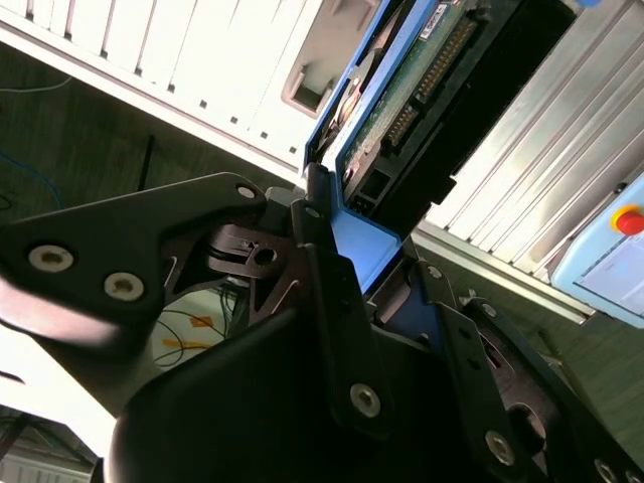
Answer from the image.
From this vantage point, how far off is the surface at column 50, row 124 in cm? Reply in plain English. Approximately 131.9 centimetres.
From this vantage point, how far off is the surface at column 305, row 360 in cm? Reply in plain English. Approximately 7.6 centimetres.
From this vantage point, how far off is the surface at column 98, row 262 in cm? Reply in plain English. Approximately 7.0 centimetres.
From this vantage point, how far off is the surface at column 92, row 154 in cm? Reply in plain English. Approximately 136.6 centimetres.
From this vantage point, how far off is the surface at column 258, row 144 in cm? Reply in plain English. Approximately 49.7 centimetres.
